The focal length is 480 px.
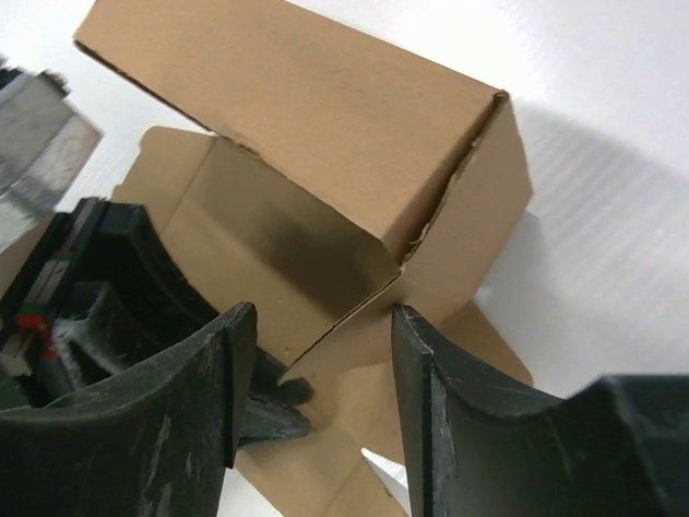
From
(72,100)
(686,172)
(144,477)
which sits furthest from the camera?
(72,100)

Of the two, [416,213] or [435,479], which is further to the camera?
[416,213]

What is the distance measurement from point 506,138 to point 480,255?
0.06 metres

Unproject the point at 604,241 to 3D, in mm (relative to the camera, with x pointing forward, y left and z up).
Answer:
(200, -110, 7)

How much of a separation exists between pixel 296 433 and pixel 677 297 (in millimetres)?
170

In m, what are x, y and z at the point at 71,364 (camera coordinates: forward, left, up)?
(0.142, 0.083, -0.032)

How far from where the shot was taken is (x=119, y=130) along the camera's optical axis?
317mm

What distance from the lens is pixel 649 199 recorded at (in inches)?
7.72

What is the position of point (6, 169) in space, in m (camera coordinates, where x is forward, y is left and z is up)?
(0.104, 0.075, 0.020)

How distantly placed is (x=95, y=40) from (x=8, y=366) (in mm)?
121

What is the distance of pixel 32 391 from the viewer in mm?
149

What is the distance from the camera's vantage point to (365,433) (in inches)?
8.80

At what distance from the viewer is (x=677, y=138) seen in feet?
0.64

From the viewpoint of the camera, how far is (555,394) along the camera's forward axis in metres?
0.20

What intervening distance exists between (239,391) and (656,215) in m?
0.18

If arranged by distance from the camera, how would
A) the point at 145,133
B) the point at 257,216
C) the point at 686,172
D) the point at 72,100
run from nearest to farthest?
the point at 686,172
the point at 257,216
the point at 145,133
the point at 72,100

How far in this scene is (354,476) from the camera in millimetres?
222

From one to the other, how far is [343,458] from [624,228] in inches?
6.36

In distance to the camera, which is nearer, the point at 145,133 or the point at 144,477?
the point at 144,477

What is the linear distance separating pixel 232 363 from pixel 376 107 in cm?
7.6

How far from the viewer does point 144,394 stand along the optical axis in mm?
76

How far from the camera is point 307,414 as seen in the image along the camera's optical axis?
236 millimetres

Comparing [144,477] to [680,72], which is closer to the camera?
[144,477]
